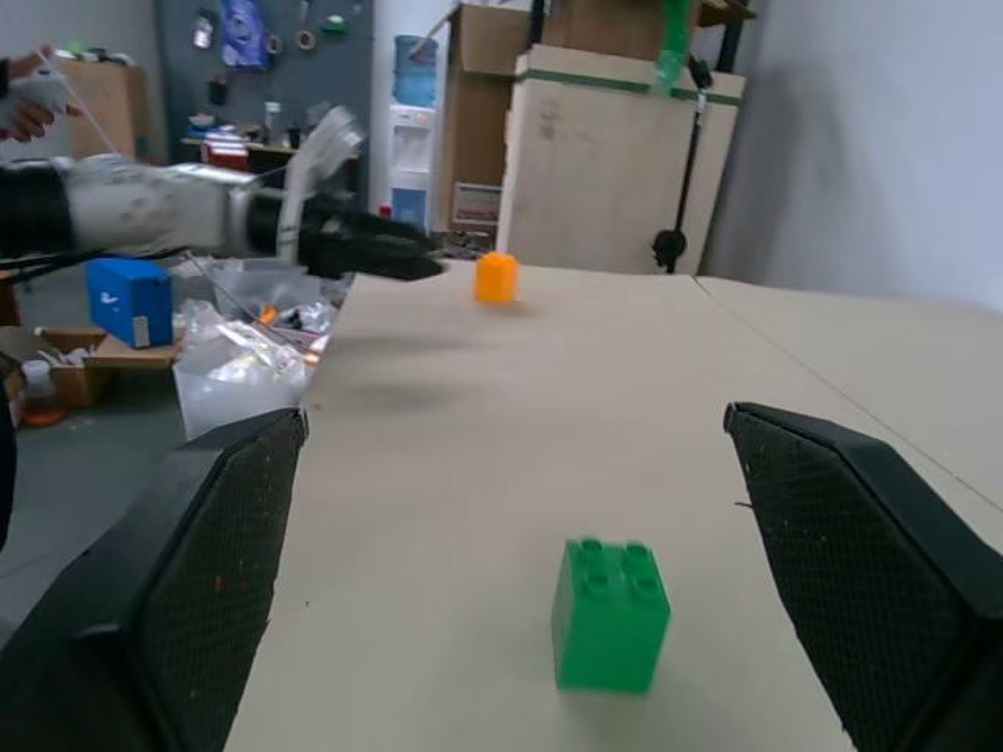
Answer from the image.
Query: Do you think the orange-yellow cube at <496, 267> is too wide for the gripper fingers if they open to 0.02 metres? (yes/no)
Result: Yes
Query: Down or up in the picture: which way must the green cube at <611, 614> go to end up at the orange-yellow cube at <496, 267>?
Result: up
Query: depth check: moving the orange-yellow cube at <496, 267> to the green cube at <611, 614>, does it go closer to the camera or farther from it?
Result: closer
